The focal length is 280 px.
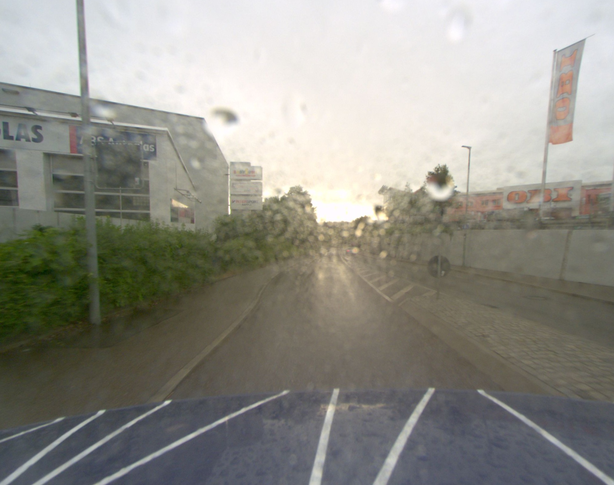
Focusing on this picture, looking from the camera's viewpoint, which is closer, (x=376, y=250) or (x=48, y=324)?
(x=48, y=324)

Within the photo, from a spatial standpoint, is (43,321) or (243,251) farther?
(243,251)

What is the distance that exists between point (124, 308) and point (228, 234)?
52.6ft

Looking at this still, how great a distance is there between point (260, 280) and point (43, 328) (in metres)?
9.26

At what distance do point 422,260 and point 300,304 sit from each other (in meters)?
20.2

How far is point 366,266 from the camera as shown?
22313mm

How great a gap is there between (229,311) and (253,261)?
30.7ft

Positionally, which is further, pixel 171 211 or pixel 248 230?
pixel 248 230

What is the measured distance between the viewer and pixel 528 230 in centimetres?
1397

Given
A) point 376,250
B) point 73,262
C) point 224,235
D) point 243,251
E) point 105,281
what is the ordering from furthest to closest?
point 376,250
point 224,235
point 243,251
point 105,281
point 73,262

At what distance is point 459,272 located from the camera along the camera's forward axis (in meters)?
15.8

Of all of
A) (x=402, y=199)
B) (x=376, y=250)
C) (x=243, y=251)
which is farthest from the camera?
(x=376, y=250)

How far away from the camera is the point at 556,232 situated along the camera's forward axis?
37.1ft

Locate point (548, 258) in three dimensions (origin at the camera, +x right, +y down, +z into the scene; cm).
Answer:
(1093, 72, 1153)

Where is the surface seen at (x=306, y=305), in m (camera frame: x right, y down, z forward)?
(0.03, 1.87, 8.36)

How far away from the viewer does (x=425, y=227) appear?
26.2m

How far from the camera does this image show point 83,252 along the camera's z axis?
5379 millimetres

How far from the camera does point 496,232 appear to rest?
50.2 feet

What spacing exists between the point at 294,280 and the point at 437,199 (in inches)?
682

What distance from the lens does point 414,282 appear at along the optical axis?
12526 mm

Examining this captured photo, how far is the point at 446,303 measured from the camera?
6.84 metres

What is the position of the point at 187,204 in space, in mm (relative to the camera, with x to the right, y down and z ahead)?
(-7026, -2279, 17821)

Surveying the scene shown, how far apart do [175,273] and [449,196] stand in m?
24.7
